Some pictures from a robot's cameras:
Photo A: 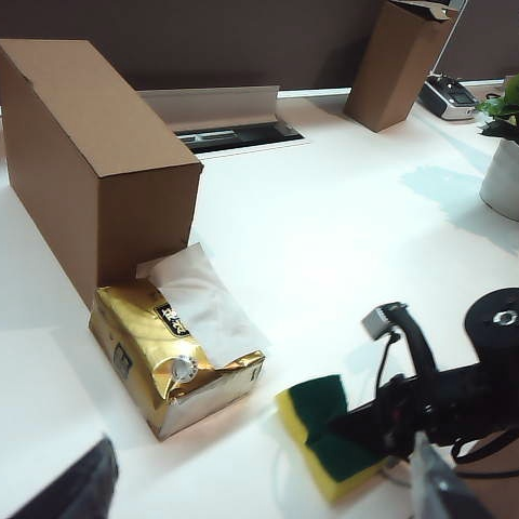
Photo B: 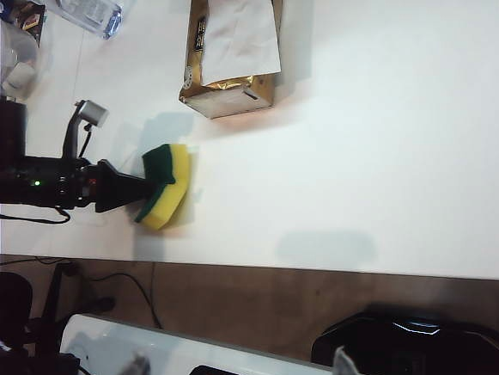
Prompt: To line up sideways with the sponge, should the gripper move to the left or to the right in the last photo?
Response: left

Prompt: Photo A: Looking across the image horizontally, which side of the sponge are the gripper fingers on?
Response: left

